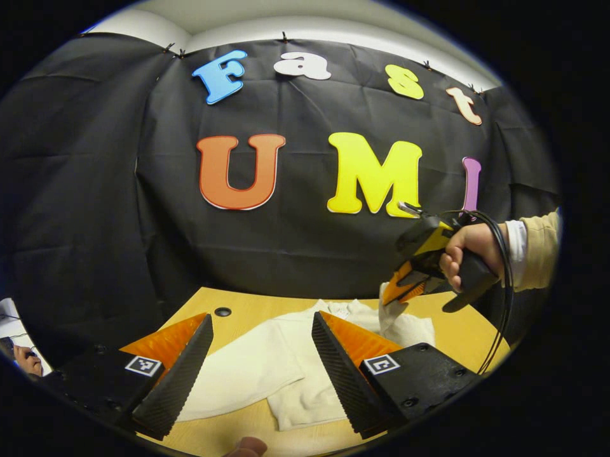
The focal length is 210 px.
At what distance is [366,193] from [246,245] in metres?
0.44

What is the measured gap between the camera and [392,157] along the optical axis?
627 mm

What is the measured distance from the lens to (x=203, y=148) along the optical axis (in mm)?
616

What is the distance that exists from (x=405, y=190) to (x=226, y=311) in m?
0.73

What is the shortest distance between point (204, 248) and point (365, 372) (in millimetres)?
700

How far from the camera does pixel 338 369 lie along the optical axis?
82 mm

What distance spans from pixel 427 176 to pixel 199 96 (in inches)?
38.36

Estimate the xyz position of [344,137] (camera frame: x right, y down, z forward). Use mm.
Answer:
(147, -346, 619)

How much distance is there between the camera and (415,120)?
24.71 inches

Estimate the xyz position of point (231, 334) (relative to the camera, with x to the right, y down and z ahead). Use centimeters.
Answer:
(-17.2, 30.6, 42.2)

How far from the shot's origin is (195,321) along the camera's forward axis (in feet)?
0.36

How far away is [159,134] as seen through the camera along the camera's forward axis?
1.839 ft

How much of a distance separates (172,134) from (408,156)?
2.901 feet

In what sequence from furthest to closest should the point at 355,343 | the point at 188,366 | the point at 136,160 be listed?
the point at 136,160 > the point at 355,343 > the point at 188,366

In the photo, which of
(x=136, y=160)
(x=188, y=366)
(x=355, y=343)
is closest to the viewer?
(x=188, y=366)

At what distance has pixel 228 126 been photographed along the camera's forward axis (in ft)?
2.02

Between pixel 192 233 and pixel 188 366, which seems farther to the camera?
pixel 192 233

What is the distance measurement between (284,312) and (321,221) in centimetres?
34.2

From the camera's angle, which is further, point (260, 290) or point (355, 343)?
point (260, 290)

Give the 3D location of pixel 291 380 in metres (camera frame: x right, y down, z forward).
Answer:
(-0.006, 0.333, 0.290)

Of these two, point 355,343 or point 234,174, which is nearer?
point 355,343

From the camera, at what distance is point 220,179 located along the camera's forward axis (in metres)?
0.63

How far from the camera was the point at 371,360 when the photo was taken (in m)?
0.07
